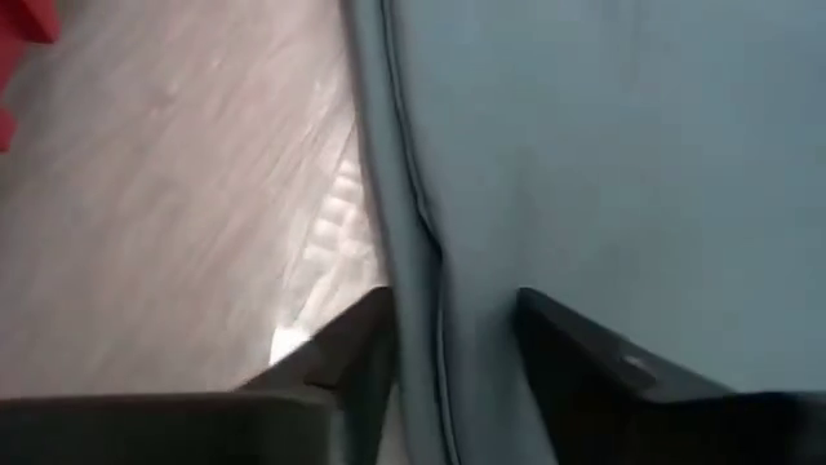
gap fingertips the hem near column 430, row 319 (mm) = 12
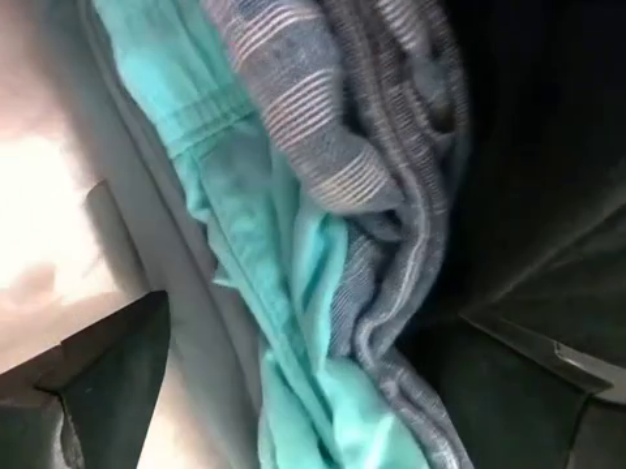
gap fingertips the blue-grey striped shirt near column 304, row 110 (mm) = 53
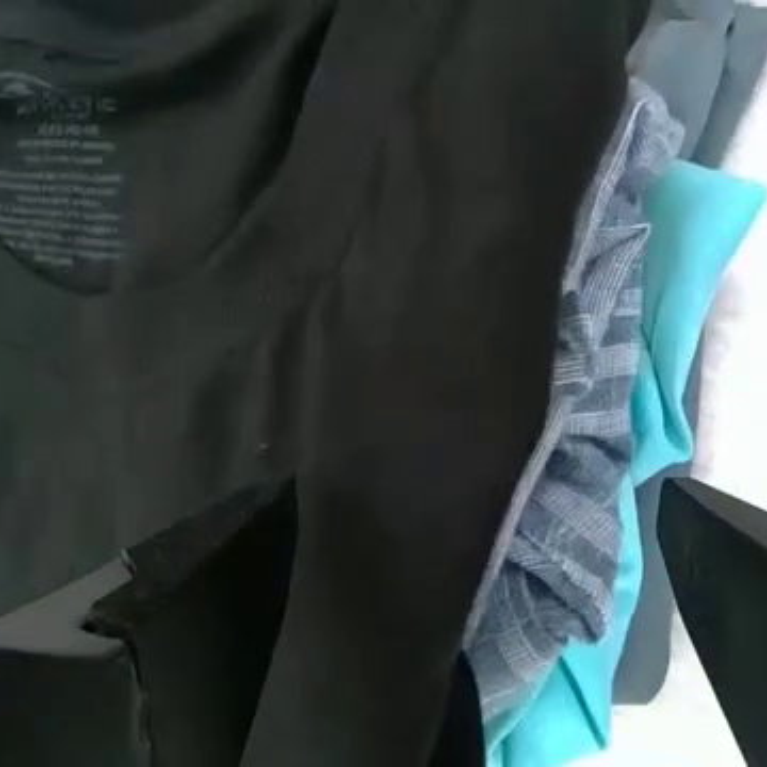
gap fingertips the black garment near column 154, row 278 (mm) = 87
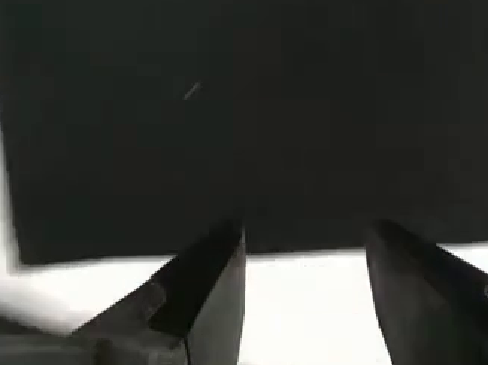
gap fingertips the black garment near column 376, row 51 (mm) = 88
